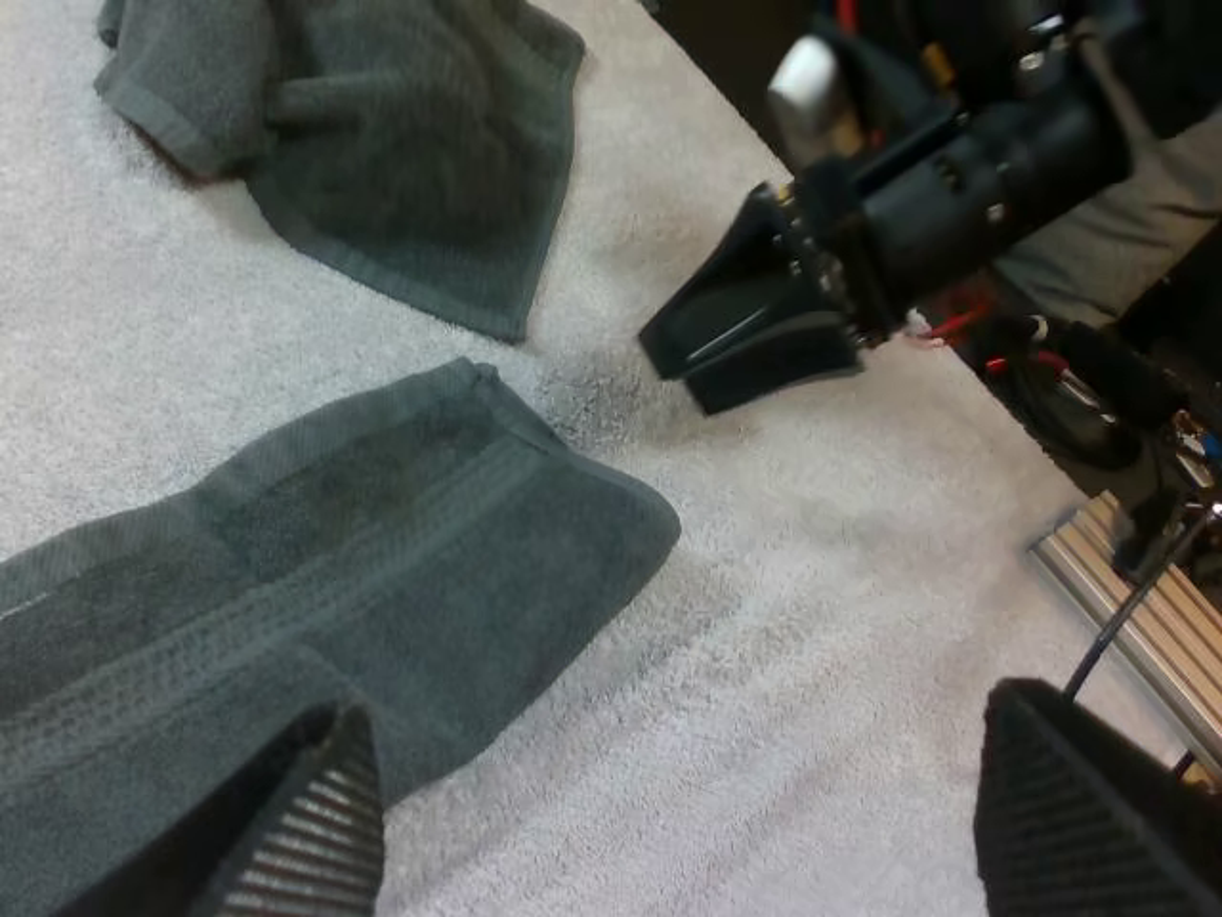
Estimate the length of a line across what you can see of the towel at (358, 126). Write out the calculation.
True size ≈ 22.3 cm
Edge pixels: (114, 57), (566, 185)
Size in the image = sqrt((566 - 114)^2 + (185 - 57)^2) = 470 px
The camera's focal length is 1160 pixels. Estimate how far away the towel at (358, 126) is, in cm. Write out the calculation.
Distance = focal length * true size / size in the image = 1160 * 22.3 / 470 = 55.0 cm
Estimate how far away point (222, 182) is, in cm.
52.0
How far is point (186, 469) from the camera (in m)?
0.429
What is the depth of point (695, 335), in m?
0.455
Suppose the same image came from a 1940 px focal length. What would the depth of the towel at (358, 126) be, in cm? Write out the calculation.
Distance = focal length * true size / size in the image = 1940 * 22.3 / 470 = 92.0 cm
